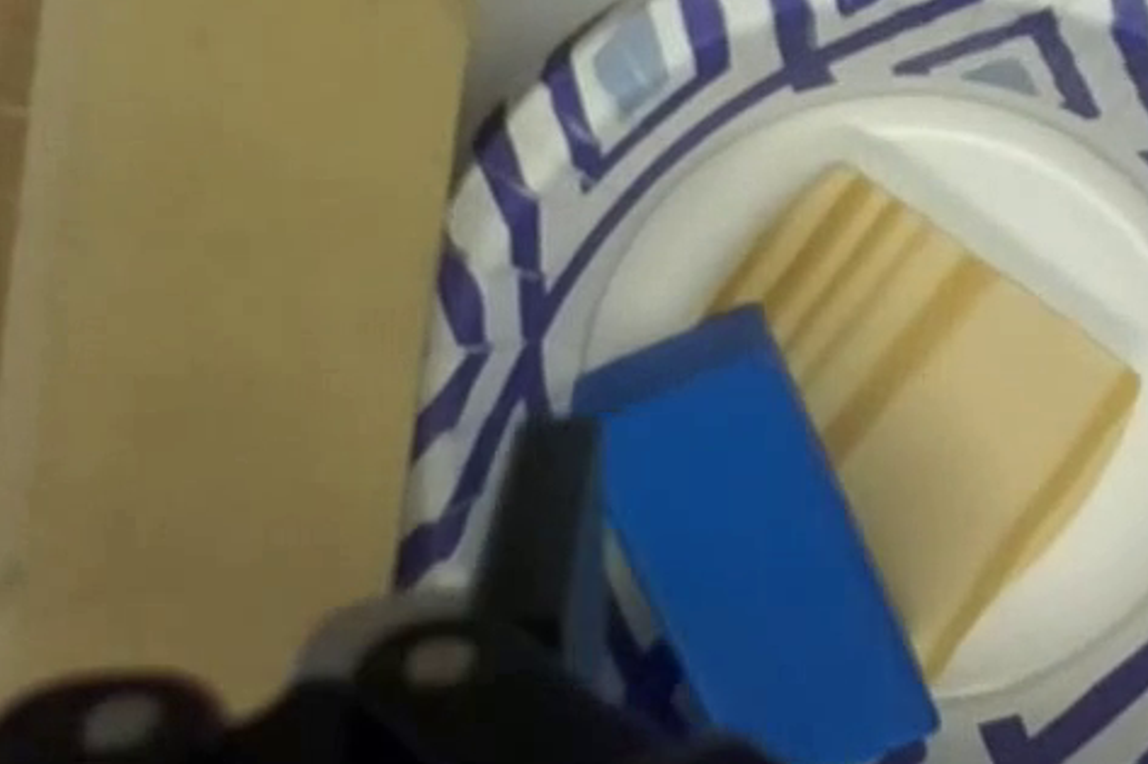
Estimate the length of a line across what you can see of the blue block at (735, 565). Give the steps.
Actual size: about 3.1 cm
Edge pixels: (650, 603), (850, 516)
Size in pixels = sqrt((850 - 650)^2 + (603 - 516)^2) = 218 px
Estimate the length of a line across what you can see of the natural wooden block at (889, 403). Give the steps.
Actual size: about 6.5 cm
Edge pixels: (736, 273), (1050, 540)
Size in pixels = sqrt((1050 - 736)^2 + (540 - 273)^2) = 412 px
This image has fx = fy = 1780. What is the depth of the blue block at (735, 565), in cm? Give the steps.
Distance from the camera = focal length * actual size / size in pixels = 1780 * 3.1 / 218 = 25.3 cm
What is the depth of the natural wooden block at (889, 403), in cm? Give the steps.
Distance from the camera = focal length * actual size / size in pixels = 1780 * 6.5 / 412 = 28.1 cm
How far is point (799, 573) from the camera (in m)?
0.25
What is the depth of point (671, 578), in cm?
25.1
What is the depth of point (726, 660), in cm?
25.2
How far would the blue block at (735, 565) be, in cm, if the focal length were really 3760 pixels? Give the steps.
Distance from the camera = focal length * actual size / size in pixels = 3760 * 3.1 / 218 = 53.5 cm
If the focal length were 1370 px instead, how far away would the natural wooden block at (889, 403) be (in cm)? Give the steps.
Distance from the camera = focal length * actual size / size in pixels = 1370 * 6.5 / 412 = 21.6 cm
